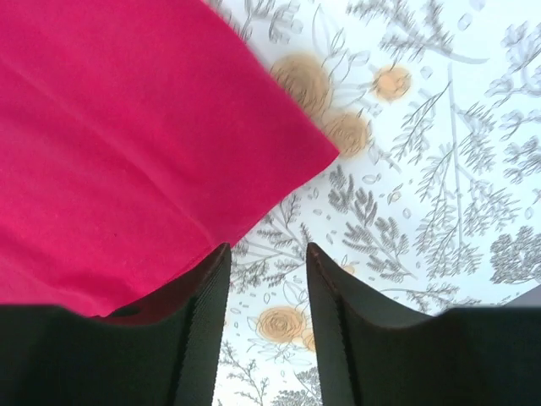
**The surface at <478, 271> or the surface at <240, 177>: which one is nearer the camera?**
The surface at <240, 177>, it seems.

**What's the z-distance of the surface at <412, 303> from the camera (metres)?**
Roughly 0.268 meters.

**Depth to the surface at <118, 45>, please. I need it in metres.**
Estimated at 0.173 meters.

